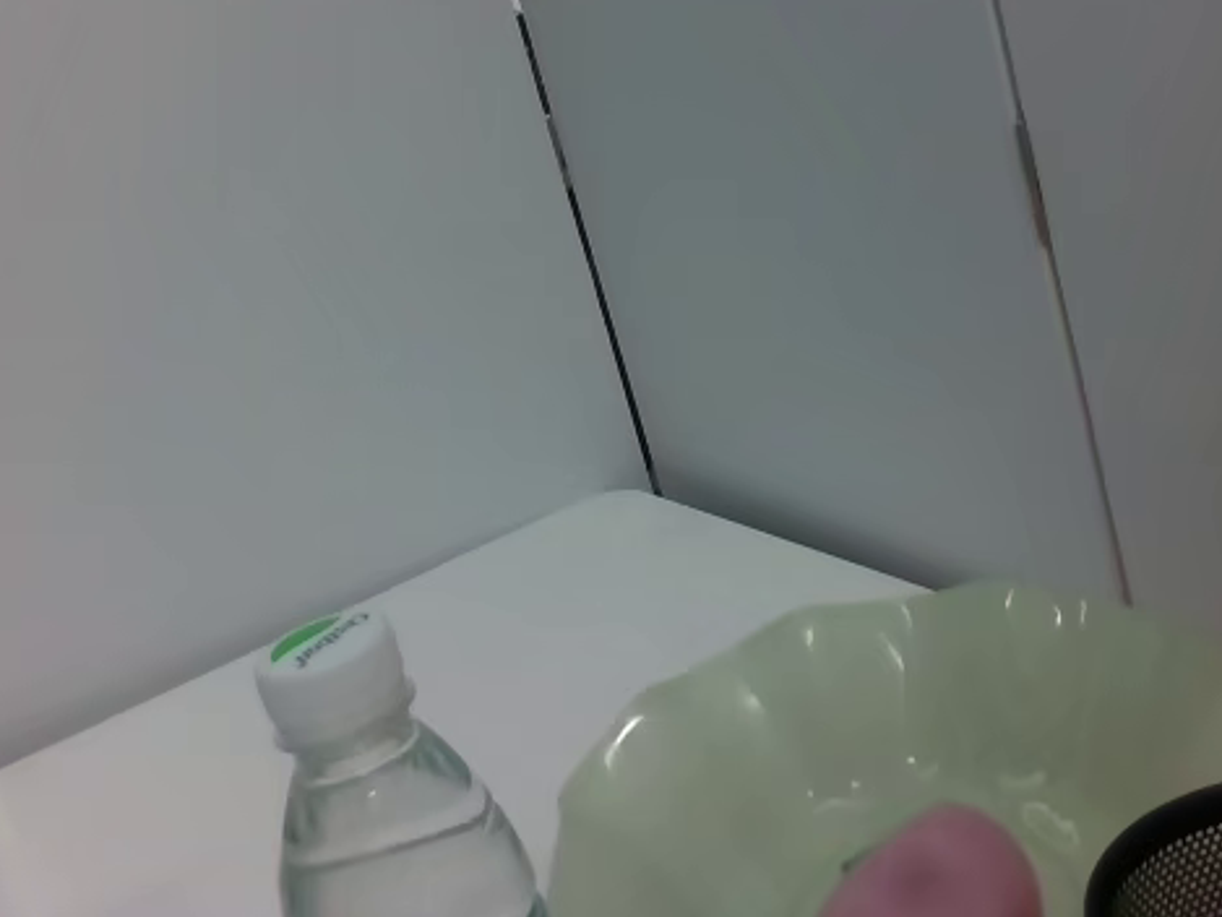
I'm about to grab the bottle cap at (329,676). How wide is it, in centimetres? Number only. 3.0
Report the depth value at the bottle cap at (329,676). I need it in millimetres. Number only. 348
